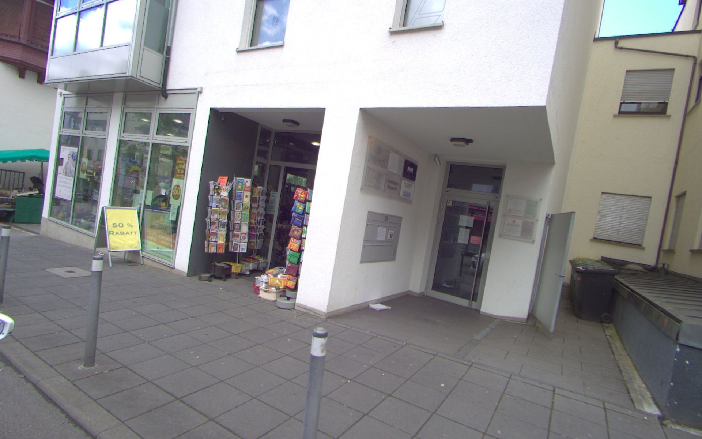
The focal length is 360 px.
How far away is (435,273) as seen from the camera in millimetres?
7822

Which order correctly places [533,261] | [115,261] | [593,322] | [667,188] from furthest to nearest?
[667,188], [115,261], [593,322], [533,261]

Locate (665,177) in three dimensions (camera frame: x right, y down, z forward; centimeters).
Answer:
(970, -153, 1119)

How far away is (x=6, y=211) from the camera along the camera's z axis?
40.0ft

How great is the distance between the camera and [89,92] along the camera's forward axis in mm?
9139

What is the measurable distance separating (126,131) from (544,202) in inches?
352

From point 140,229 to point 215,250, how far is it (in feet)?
7.41

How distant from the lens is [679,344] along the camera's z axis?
321 cm

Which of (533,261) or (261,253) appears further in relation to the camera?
(261,253)

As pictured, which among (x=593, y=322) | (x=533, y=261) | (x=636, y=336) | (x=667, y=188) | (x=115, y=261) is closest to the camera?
(x=636, y=336)

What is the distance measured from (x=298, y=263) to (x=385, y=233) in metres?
1.61

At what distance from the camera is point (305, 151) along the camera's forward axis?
9.12m

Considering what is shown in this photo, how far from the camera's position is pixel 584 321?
282 inches

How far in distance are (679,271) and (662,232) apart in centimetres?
275

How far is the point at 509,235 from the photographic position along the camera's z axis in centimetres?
678

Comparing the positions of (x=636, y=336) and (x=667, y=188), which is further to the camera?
(x=667, y=188)

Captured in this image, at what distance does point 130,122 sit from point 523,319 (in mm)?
9170

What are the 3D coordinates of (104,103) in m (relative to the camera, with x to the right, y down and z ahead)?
(-6.02, -2.94, 8.77)

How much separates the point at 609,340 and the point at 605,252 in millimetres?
7494

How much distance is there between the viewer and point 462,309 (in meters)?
7.22

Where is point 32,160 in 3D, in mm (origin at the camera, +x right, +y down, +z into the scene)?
(-10919, -2280, 12318)

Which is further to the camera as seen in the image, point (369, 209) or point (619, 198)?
point (619, 198)

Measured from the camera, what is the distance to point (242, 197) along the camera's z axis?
7062 millimetres
